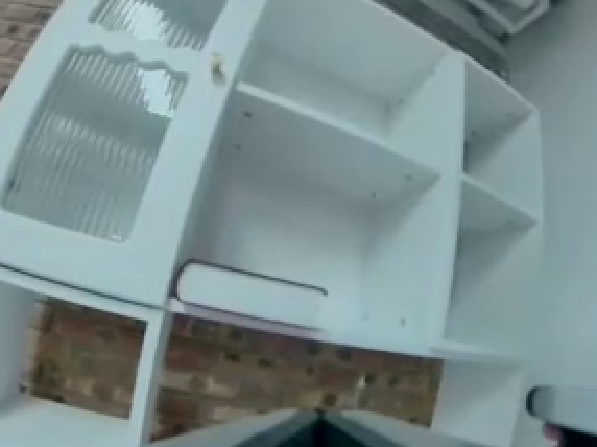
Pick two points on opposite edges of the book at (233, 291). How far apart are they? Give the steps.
Real span: about 17.0 cm
Edges: (179, 280), (321, 311)
Span in pixels = sqrt((321 - 179)^2 + (311 - 280)^2) = 145 px
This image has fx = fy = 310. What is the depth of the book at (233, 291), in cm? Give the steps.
Distance from the camera = focal length * real span / span in pixels = 310 * 17.0 / 145 = 36.3 cm
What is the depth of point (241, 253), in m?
0.637
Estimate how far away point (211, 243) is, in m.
0.618
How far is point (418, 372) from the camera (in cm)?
83.6
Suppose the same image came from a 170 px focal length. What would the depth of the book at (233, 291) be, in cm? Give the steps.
Distance from the camera = focal length * real span / span in pixels = 170 * 17.0 / 145 = 19.9 cm
